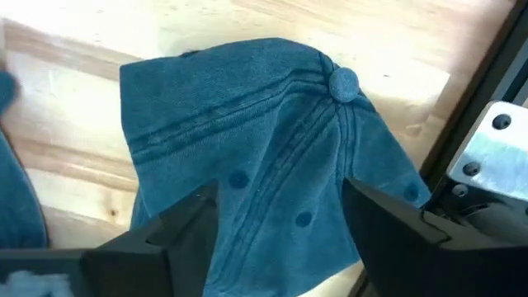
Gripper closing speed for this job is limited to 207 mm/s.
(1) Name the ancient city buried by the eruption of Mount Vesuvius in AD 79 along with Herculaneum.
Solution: Pompeii
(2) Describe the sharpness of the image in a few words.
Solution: Somewhat soft and low resolution
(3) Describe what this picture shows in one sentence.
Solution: A blue stitched fabric item with a round button-like piece lies on a light wooden surface, with dark gripper fingers at the bottom edge.
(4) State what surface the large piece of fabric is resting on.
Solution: The blue fabric is lying on a light wooden surface.
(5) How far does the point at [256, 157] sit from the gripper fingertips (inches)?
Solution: 1.4 in
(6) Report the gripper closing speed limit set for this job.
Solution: 207 mm/s
